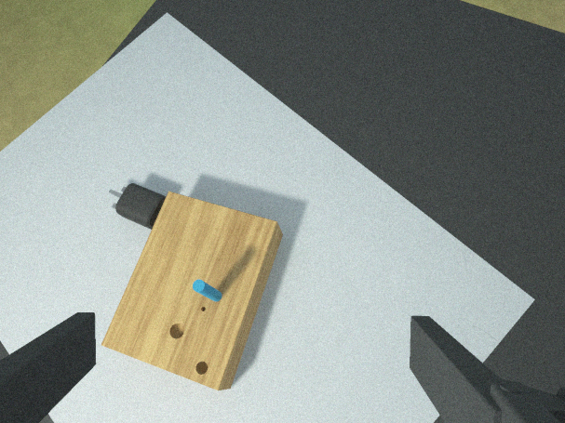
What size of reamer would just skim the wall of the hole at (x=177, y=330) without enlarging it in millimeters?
14 millimeters.
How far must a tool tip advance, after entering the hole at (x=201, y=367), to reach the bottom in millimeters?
12 millimeters.
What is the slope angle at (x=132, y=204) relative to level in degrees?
1°.
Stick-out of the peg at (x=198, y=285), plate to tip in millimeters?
57 millimeters.
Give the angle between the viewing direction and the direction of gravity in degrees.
21°.
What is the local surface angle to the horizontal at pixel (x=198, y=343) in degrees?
0°.
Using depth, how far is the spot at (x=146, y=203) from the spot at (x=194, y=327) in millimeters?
150 millimeters.
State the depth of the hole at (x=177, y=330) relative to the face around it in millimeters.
11 millimeters.
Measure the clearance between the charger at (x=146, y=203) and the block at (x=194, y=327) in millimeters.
12 millimeters.
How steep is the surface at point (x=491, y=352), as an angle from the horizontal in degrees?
2°.
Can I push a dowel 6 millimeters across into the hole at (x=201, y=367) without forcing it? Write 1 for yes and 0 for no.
1
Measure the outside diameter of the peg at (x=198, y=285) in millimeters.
10 millimeters.
